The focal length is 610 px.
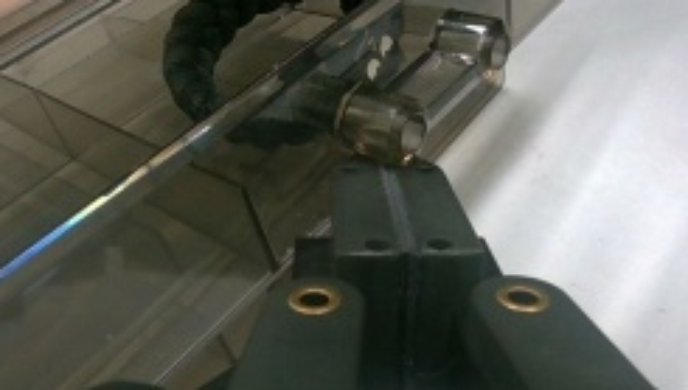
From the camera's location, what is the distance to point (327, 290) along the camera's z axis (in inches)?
2.94

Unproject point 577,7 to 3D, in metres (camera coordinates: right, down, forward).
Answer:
(0.109, -0.088, 0.288)

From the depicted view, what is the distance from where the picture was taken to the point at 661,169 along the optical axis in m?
0.198

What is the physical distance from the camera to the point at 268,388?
6.0cm

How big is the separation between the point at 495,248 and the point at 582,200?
34 mm

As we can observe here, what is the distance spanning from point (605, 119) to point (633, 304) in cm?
8.5

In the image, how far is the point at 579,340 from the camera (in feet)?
0.223

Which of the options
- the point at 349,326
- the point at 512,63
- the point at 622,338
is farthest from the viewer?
the point at 512,63

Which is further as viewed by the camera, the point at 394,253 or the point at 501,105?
the point at 501,105

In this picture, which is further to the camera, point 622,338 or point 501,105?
point 501,105

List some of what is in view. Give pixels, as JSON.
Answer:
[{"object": "clear cylindrical latch", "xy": [419, 91]}]

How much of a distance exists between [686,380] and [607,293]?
3.0 centimetres

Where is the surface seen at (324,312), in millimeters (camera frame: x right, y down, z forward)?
(-2, 14, 71)

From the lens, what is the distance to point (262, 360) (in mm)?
64

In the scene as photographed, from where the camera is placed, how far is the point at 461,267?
0.080 metres

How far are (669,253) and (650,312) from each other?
0.90 inches

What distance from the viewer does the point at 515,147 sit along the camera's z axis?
8.65 inches

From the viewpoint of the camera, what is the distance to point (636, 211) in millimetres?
186
